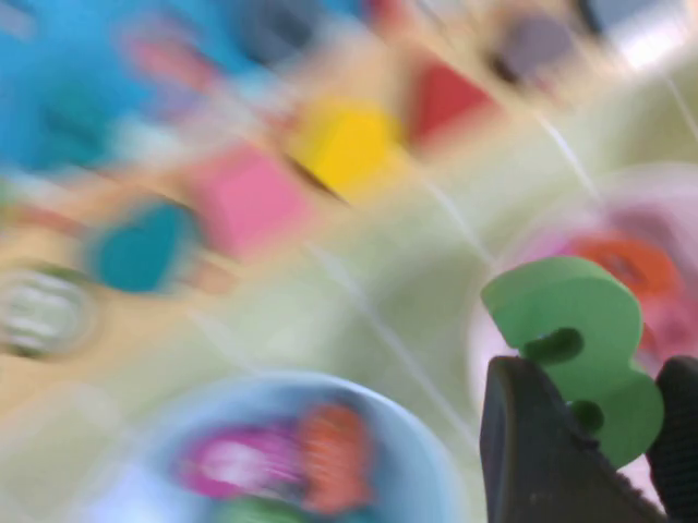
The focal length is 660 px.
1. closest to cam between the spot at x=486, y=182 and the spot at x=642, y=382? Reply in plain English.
The spot at x=642, y=382 is closest.
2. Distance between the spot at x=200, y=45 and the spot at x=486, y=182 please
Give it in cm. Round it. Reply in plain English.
Best guess: 11 cm.
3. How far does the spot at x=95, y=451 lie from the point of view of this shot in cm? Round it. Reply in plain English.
Its depth is about 23 cm.
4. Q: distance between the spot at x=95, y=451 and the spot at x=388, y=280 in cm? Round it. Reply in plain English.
It's about 12 cm.
